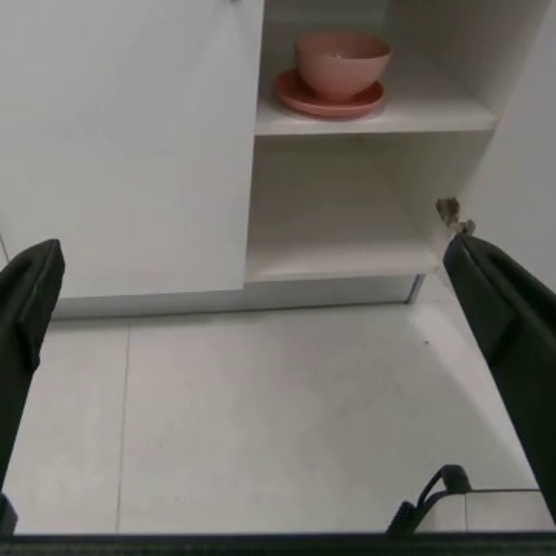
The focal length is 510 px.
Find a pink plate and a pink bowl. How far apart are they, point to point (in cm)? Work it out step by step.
Pink plate: at (294, 93), depth ~ 76.8 cm
Pink bowl: at (359, 64), depth ~ 72.5 cm
Offset in the image plane ~ 9.1 cm
Depth offset = 76.8 - 72.5 = 4.3 cm
Distance = sqrt(offset in the image plane**2 + depth offset**2) = sqrt(9.1**2 + 4.3**2) = 10.1 cm
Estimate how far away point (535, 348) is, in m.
0.094
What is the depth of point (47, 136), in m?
0.682
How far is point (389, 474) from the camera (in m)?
0.777
